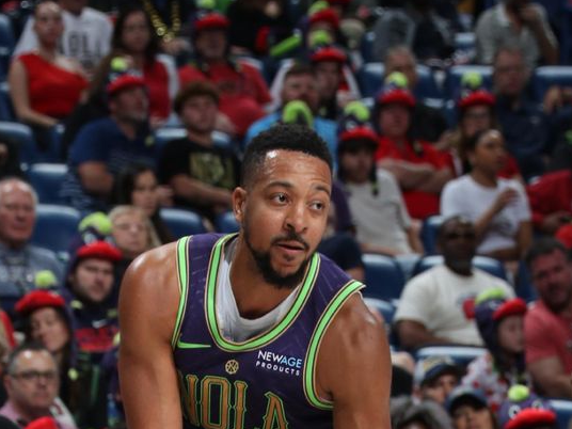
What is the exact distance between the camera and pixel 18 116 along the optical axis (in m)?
19.8

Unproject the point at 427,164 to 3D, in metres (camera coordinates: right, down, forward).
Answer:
(0.90, -0.32, 20.59)

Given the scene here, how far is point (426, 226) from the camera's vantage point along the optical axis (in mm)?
19652

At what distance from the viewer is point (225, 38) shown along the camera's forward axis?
2146 cm

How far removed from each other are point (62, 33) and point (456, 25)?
237 inches

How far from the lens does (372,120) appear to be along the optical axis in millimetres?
21007

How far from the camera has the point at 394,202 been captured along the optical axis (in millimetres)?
19280

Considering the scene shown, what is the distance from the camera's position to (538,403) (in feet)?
47.0

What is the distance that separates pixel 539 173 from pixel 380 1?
3.80 m

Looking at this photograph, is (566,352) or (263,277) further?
(566,352)

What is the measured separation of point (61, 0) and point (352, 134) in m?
2.84

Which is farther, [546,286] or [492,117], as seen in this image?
[492,117]

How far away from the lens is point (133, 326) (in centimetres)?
780

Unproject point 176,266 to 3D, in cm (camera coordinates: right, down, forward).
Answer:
(-27, 13, 792)

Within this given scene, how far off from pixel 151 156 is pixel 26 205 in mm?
2676

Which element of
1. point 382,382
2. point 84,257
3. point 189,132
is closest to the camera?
point 382,382

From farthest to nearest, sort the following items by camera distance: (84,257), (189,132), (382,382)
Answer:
(189,132) → (84,257) → (382,382)

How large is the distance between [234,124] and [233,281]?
42.1 ft

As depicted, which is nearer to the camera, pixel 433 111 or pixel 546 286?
pixel 546 286

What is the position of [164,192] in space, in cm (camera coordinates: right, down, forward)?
(-67, -12, 1802)

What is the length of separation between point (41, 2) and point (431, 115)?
9.26 feet

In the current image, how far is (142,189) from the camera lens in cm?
1712

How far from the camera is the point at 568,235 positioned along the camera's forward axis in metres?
19.0
